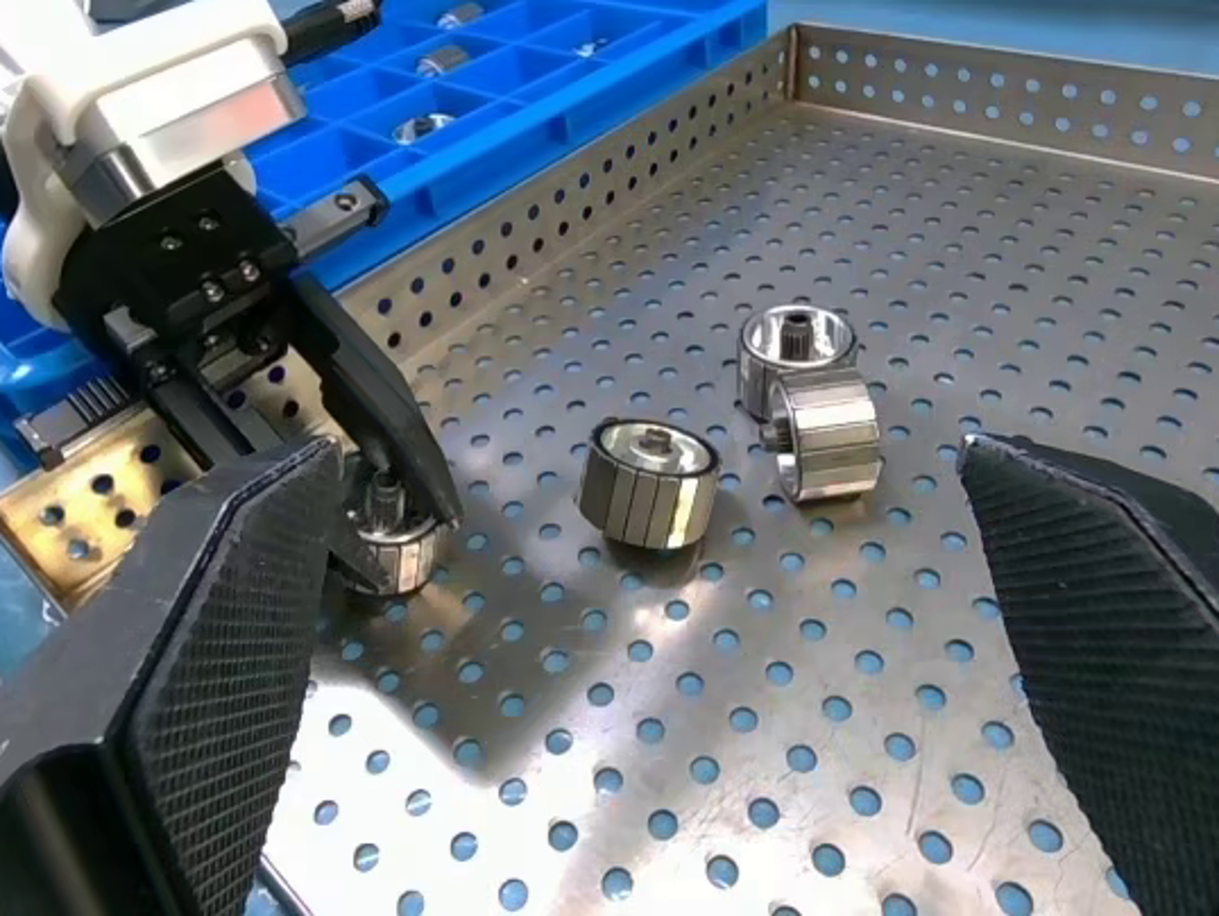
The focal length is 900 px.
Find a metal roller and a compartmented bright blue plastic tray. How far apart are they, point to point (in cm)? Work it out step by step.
Metal roller: at (646, 484), depth: about 21.8 cm
Compartmented bright blue plastic tray: at (551, 21), depth: about 51.2 cm
Gap across the image: about 23.1 cm
Depth gap = 51.2 - 21.8 = 29.4 cm
Straight-line distance = sqrt(gap across the image^2 + depth gap^2) = sqrt(23.1^2 + 29.4^2) = 37.4 cm
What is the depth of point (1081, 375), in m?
0.275
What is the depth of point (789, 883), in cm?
17.4
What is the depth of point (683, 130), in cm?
39.7
